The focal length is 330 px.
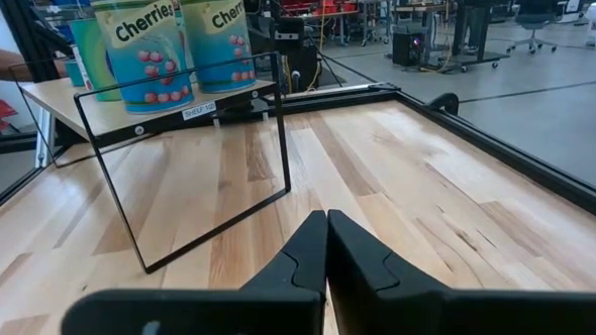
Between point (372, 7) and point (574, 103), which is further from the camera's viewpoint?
point (372, 7)

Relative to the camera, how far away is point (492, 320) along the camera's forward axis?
35 millimetres

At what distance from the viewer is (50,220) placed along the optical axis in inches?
17.06

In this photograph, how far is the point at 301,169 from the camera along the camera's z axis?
19.83 inches

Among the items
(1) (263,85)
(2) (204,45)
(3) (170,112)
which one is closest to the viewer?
(3) (170,112)

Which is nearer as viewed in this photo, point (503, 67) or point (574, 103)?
point (574, 103)

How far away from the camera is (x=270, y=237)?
0.363 metres

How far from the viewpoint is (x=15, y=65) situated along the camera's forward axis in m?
0.611

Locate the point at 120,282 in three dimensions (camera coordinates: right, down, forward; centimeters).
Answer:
(-17.6, 11.4, 32.0)

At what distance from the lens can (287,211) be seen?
406 mm

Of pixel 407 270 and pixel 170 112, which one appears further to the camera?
pixel 170 112

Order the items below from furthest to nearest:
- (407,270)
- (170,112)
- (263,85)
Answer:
1. (263,85)
2. (170,112)
3. (407,270)

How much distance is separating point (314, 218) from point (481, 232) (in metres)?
0.310

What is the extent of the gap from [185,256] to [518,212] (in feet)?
1.211

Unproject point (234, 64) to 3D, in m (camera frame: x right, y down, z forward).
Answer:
(-0.068, -0.111, 0.349)

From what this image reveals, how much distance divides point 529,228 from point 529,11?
17.983ft

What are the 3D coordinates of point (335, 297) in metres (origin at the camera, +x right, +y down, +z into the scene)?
(0.011, 0.036, 0.090)

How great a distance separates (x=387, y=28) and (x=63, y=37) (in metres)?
4.967

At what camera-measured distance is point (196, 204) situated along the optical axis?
1.444 feet

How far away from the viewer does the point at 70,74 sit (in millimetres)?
476

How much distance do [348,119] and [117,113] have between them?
1.540 ft

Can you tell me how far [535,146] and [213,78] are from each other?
2.702m

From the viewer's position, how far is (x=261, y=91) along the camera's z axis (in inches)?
14.52
